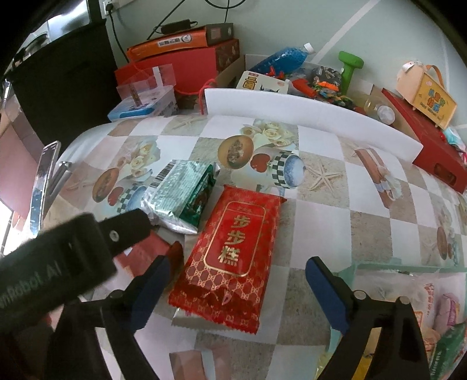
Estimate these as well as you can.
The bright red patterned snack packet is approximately 5.5cm in width.
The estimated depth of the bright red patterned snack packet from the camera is 10.5cm.
